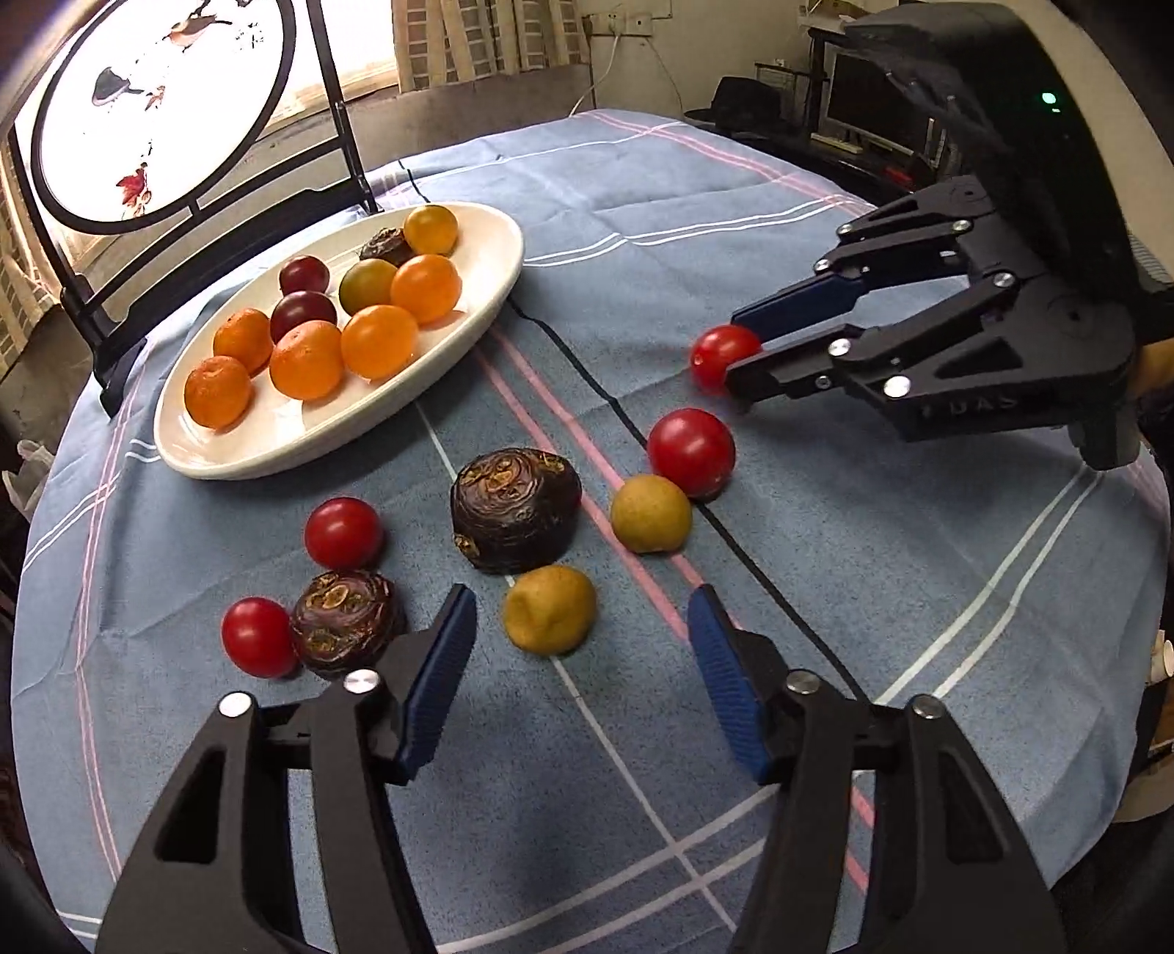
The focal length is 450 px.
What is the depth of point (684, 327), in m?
0.217
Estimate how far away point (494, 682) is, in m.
0.127
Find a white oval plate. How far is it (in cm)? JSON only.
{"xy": [279, 432], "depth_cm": 19.2}
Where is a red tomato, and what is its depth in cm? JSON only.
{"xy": [690, 445], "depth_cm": 14.5}
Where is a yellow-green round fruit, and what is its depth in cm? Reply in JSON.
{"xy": [548, 610], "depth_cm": 12.1}
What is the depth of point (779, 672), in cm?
7.6
